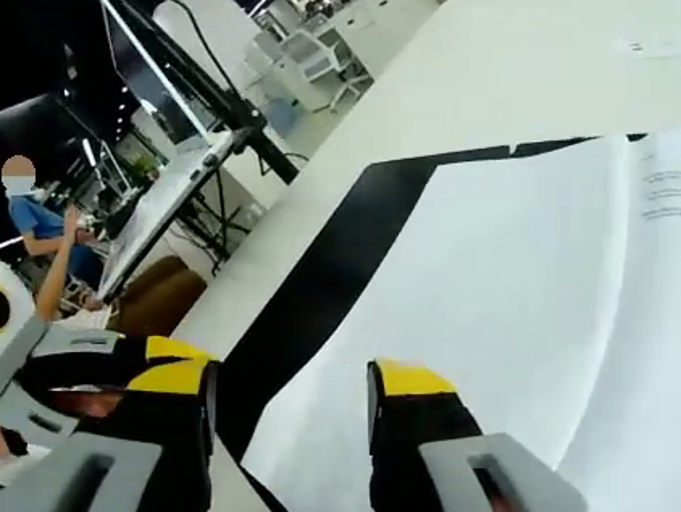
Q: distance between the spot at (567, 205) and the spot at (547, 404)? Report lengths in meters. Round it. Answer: 0.12
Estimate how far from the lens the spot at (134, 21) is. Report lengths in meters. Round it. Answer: 0.38
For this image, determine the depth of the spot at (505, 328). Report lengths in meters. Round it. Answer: 0.17
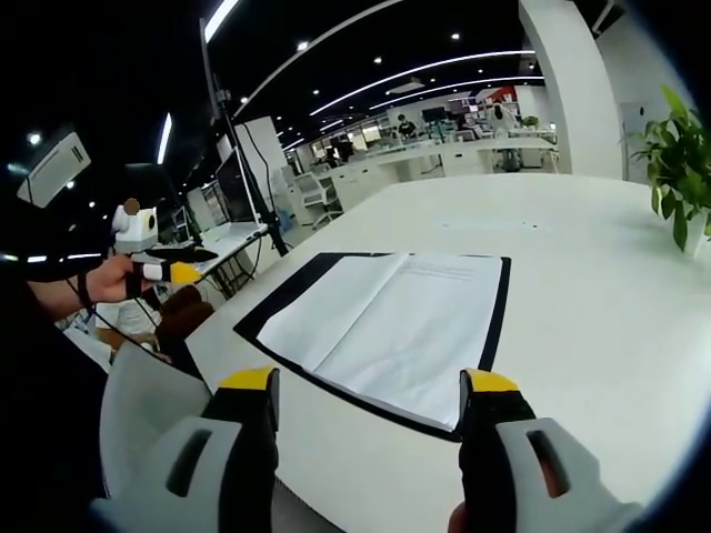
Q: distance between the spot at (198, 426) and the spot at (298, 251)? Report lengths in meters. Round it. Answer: 0.72
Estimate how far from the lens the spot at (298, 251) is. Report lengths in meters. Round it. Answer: 0.74
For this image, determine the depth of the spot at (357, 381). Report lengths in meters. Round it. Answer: 0.25
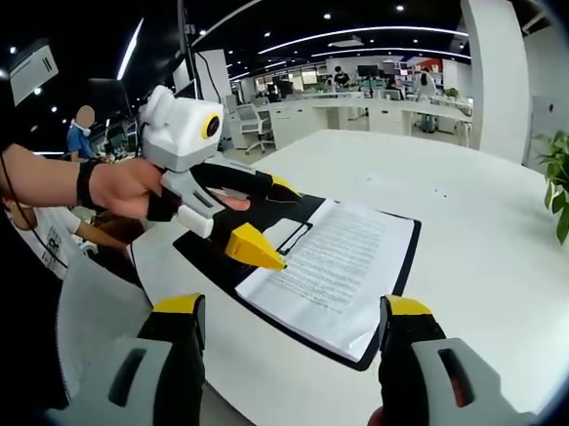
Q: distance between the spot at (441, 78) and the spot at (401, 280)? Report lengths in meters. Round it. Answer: 7.72
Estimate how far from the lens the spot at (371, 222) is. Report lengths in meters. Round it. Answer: 0.39
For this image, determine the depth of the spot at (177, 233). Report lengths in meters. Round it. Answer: 0.50
